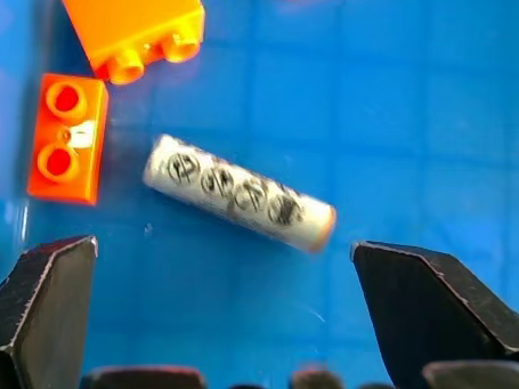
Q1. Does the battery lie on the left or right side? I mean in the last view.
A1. left

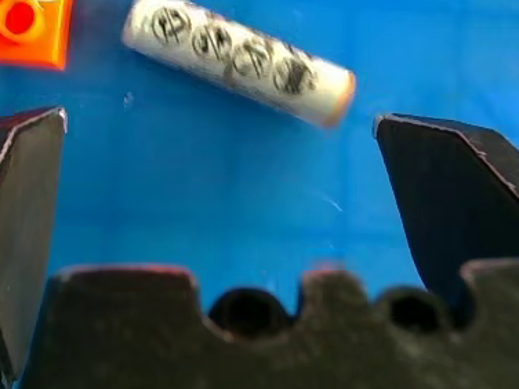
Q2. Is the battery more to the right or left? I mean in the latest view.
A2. left

